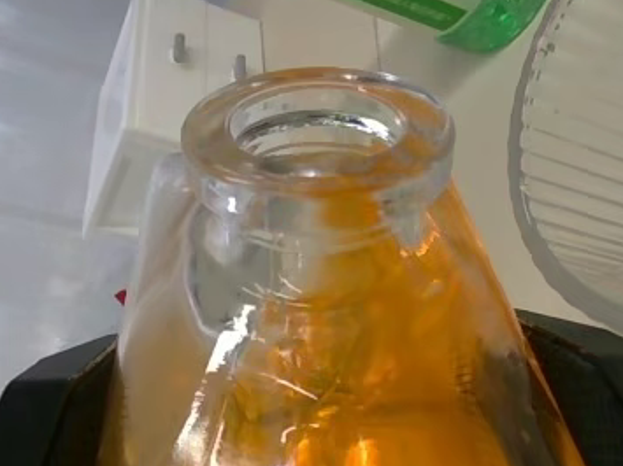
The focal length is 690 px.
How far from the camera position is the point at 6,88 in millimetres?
831

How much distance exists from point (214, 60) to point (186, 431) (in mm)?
459

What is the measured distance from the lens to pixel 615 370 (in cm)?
7.5

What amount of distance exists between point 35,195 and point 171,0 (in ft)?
1.17

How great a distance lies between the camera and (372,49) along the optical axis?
0.37m

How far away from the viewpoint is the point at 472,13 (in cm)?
25.4

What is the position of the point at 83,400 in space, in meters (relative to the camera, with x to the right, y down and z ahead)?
(-0.025, 0.018, 0.073)

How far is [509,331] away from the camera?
0.285 feet

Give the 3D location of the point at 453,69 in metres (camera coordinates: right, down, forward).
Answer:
(0.059, -0.068, 0.299)

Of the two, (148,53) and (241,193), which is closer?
(241,193)

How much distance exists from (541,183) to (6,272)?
713 mm

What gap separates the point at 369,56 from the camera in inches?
14.69

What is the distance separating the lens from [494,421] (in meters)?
0.07

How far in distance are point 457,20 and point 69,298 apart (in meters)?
0.59

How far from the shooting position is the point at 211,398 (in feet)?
0.24

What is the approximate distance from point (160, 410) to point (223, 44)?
47.4 cm

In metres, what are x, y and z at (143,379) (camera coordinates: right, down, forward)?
(-0.019, 0.017, 0.076)

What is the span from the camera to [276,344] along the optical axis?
0.252 ft

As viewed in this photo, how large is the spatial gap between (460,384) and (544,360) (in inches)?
0.58

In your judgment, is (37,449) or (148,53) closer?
(37,449)
